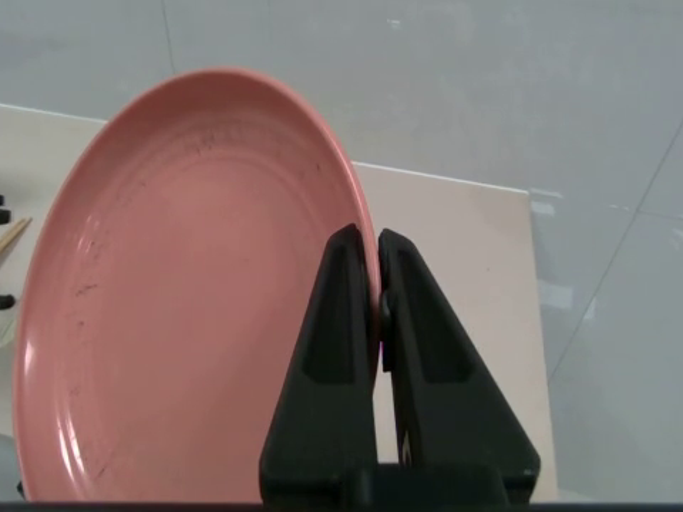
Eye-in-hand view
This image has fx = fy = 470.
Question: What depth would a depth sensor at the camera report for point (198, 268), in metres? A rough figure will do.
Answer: Somewhere near 0.16 meters.

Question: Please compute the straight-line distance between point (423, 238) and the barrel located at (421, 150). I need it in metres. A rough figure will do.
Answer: I can't tell, because I don't see any barrel.

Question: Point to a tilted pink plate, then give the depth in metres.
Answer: (194, 285), 0.16 meters

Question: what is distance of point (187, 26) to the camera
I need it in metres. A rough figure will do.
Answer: Approximately 0.74 meters.

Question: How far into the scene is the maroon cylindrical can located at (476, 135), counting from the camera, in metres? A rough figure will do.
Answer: I can't answer that: there isn't a maroon cylindrical can in the photo.

